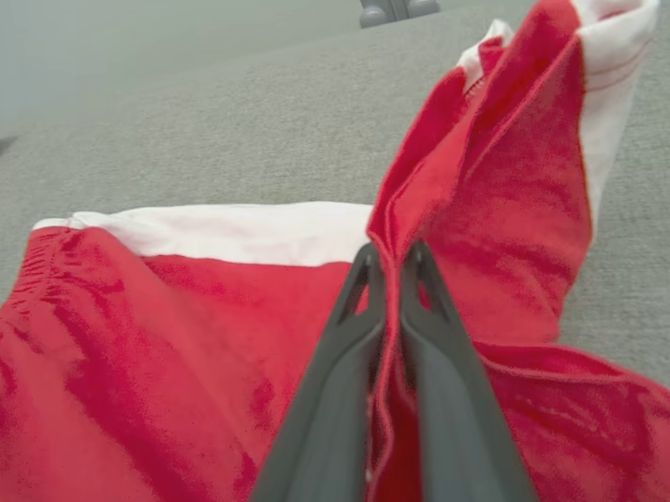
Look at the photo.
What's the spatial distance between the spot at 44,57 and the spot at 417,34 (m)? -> About 0.765 m.
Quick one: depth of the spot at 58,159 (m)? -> About 0.366 m.
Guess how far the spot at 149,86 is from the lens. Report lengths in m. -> About 0.400 m.
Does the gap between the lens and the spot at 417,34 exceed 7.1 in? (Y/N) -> Y.
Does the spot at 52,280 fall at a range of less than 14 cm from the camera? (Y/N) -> N.
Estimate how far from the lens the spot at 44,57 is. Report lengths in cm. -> About 79.2 cm.
